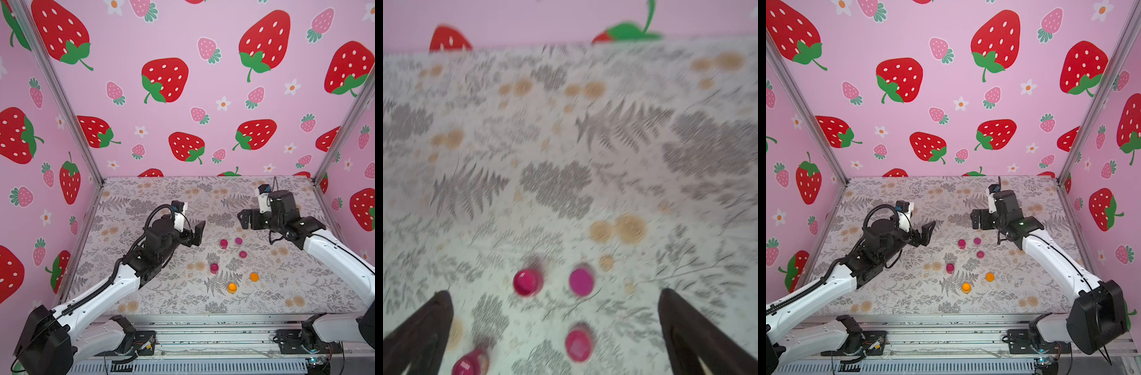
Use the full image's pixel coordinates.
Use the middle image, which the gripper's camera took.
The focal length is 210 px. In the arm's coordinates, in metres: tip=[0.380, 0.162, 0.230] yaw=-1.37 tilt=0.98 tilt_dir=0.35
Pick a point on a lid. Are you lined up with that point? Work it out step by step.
Lid: pixel (581, 282)
Where the gripper would land if lowered straight down: (588, 306)
Gap right in the image ≈ -0.008 m
Gap up in the image ≈ 0.026 m
Image right, in the arm's axes = (cos(yaw), sin(yaw)) = (cos(-1.37), sin(-1.37)) = (0.199, -0.980)
Image up, in the arm's axes = (-sin(yaw), cos(yaw)) = (0.980, 0.199)
Move = gap right × image right + gap up × image up = -0.008 × (0.199, -0.980) + 0.026 × (0.980, 0.199) = (0.024, 0.013) m
Target = tip + move = (0.380, 0.162) + (0.024, 0.013) = (0.404, 0.175) m
Length of the move = √(0.024² + 0.013²) = 0.027 m
Lined up (within 0.02 m)? 0.027 ≥ 0.02, so no
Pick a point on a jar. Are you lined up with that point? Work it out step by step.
Jar: pixel (526, 282)
Where the gripper would land if lowered straight down: (588, 306)
Gap right in the image ≈ -0.081 m
Gap up in the image ≈ 0.026 m
Image right, in the arm's axes = (cos(yaw), sin(yaw)) = (cos(-1.37), sin(-1.37)) = (0.199, -0.980)
Image up, in the arm's axes = (-sin(yaw), cos(yaw)) = (0.980, 0.199)
Move = gap right × image right + gap up × image up = -0.081 × (0.199, -0.980) + 0.026 × (0.980, 0.199) = (0.009, 0.085) m
Target = tip + move = (0.380, 0.162) + (0.009, 0.085) = (0.389, 0.247) m
Length of the move = √(0.009² + 0.085²) = 0.085 m
Lined up (within 0.02 m)? 0.085 ≥ 0.02, so no
